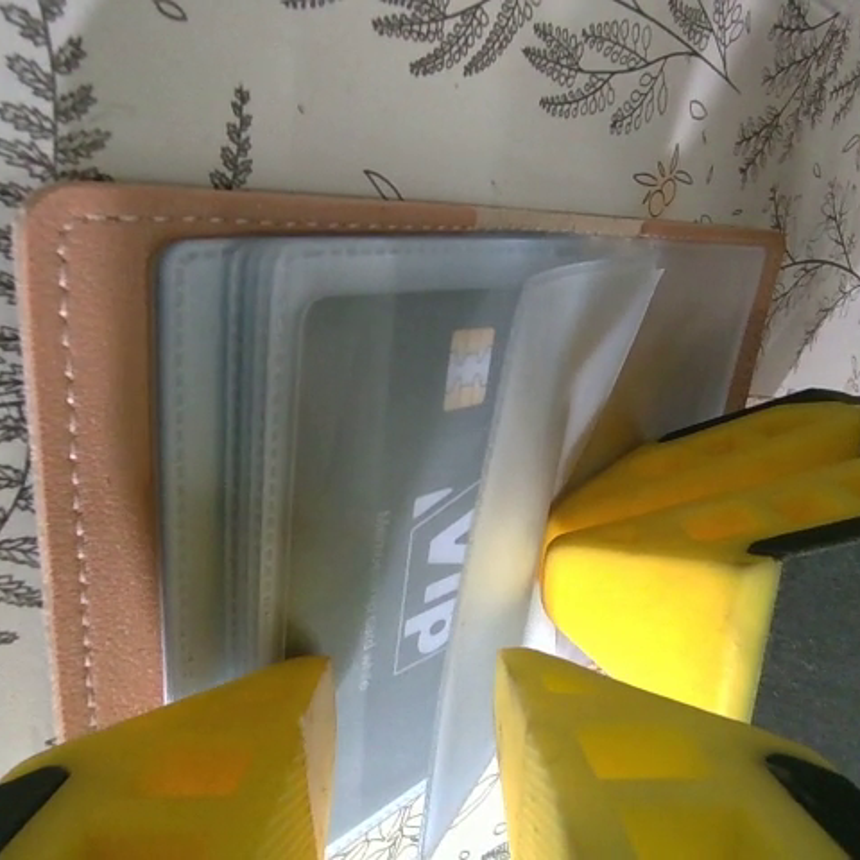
Operator: How far does the tan leather-like bifold card holder at pixel column 92, row 448 sit to either side of the jaws? Measure in metres. No need to be exact. Return JSON. Count right as positive.
Robot: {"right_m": -0.03}
Operator: What is the depth value of the tan leather-like bifold card holder at pixel column 92, row 448? Measure in metres. No need to be exact. Return JSON.
Robot: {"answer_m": 0.07}
Operator: How far is the grey card at pixel column 396, row 448 from the end effector fingertips? Measure in metres. No need to be exact. Return JSON.
Robot: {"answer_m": 0.03}
